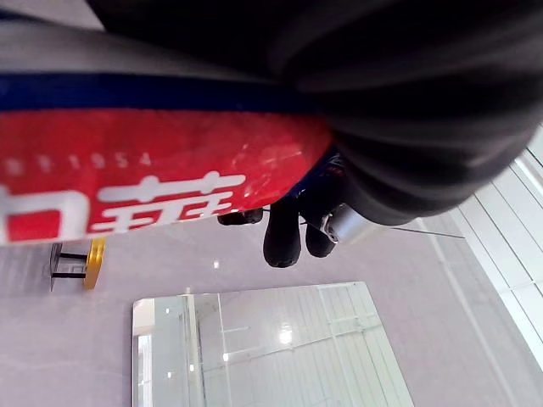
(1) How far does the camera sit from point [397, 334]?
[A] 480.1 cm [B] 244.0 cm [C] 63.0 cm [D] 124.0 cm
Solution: [C]
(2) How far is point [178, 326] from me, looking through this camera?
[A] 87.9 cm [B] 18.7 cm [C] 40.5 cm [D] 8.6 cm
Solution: [C]
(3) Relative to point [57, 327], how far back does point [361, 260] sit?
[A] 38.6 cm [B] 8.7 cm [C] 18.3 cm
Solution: [A]
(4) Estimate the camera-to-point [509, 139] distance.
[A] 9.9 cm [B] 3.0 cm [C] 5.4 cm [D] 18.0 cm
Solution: [C]
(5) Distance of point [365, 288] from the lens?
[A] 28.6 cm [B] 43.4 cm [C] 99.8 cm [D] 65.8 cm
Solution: [D]
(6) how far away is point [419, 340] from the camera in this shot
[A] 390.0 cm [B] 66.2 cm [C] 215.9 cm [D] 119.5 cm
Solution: [B]
